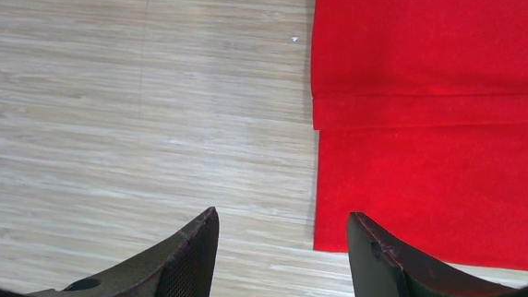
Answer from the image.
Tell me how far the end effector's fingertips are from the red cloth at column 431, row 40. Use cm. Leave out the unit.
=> 15.9
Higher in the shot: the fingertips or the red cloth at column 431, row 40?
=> the red cloth at column 431, row 40
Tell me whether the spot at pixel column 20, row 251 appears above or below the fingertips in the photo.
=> below
